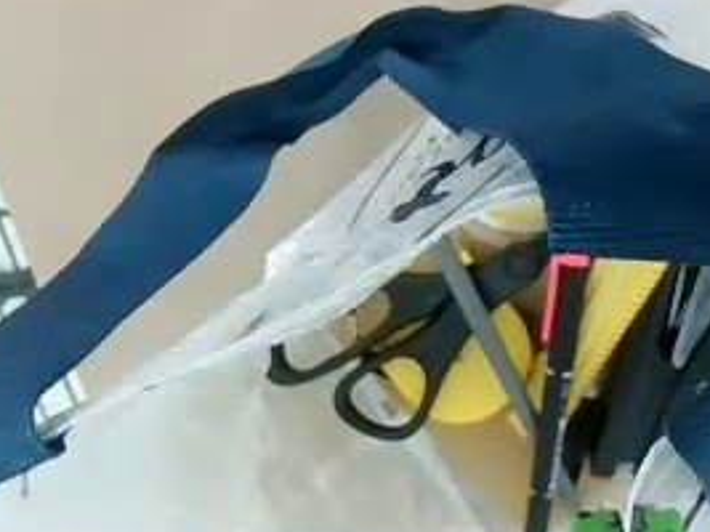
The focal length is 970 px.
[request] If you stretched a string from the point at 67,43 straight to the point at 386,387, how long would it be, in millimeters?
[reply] 194 millimeters.
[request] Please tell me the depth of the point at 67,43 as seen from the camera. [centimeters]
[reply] 39.1 centimeters.
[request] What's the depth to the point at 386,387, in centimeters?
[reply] 36.7 centimeters.
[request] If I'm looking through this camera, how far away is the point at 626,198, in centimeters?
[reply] 12.4 centimeters.
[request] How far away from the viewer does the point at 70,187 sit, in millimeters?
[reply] 400 millimeters.
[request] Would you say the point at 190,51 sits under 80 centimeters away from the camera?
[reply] Yes.
